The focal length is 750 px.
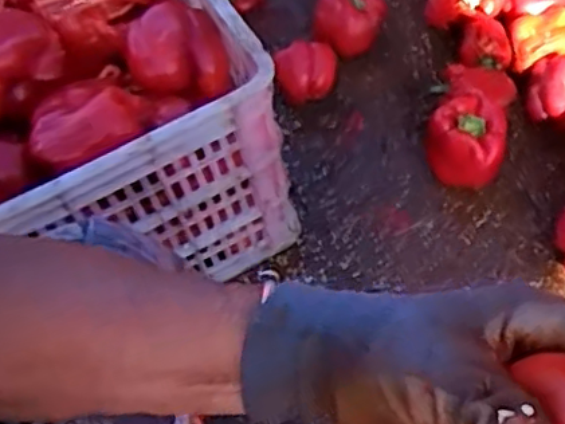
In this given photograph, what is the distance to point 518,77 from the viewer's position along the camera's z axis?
0.97 meters

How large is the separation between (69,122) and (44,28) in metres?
0.13

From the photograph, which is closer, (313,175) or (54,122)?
(54,122)

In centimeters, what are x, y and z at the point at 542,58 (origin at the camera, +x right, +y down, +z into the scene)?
(34.1, -20.2, 94.7)

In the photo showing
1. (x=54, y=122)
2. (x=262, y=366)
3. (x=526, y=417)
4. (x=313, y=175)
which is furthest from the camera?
(x=313, y=175)

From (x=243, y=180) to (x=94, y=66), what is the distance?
0.20 m

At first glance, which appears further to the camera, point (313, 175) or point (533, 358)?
point (313, 175)

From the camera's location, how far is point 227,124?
27.07 inches

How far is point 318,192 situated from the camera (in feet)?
3.17

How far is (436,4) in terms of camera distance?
1051 millimetres

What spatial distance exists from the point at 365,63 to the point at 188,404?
2.642ft

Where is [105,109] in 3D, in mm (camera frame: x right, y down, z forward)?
(-158, -93, 692)

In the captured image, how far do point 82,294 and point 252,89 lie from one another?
0.37 metres

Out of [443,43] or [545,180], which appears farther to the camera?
[443,43]

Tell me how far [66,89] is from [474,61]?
51.9 cm

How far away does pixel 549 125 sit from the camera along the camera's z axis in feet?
3.10

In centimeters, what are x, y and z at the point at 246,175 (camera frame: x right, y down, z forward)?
(-3.6, -3.8, 77.4)

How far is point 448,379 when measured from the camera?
0.819 feet

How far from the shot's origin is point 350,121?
1015 millimetres

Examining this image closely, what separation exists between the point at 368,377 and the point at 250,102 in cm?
44.5

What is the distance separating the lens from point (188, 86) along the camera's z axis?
2.489ft

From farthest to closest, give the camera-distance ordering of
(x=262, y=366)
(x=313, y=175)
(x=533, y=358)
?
(x=313, y=175) → (x=262, y=366) → (x=533, y=358)

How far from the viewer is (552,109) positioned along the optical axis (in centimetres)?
90.2
